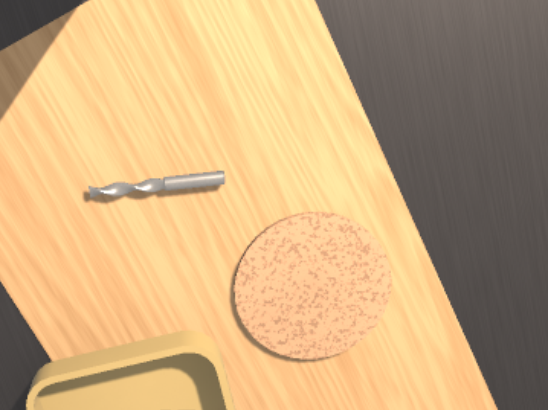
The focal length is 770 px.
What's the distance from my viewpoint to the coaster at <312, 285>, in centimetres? 44.9 cm
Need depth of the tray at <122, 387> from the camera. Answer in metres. 0.451 m
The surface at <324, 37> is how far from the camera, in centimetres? 41.7 cm
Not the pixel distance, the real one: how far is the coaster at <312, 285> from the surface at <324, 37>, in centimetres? 13.9 cm
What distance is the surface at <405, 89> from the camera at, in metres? 0.431 m
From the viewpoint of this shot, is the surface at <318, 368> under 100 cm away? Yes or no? yes
